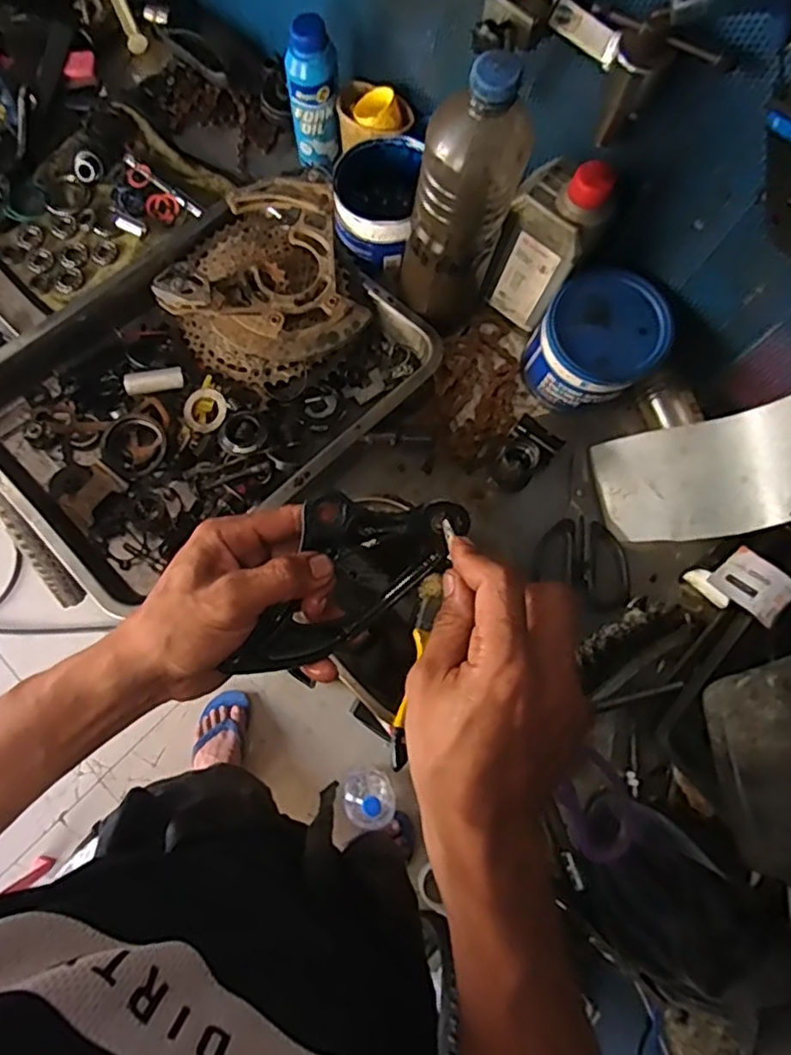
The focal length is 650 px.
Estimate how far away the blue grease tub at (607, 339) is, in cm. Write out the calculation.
Endpoints: (529, 340), (674, 340)
Real span ≈ 13.2 cm
Apparent span = 674 - 529 = 145 px
Distance = focal length × real span / apparent span = 650 × 13.2 / 145 = 59.2 cm
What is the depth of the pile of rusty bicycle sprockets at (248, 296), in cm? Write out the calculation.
Endpoints: (160, 309), (329, 187)
Real span ≈ 19.8 cm
Apparent span = √((329 - 160)² + (309 - 187)²) = 208 px
Distance = focal length × real span / apparent span = 650 × 19.8 / 208 = 61.9 cm
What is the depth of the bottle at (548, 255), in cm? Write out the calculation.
Endpoints: (599, 159), (497, 313)
Real span ≈ 16.2 cm
Apparent span = √((599 - 497)² + (313 - 159)²) = 185 px
Distance = focal length × real span / apparent span = 650 × 16.2 / 185 = 56.9 cm
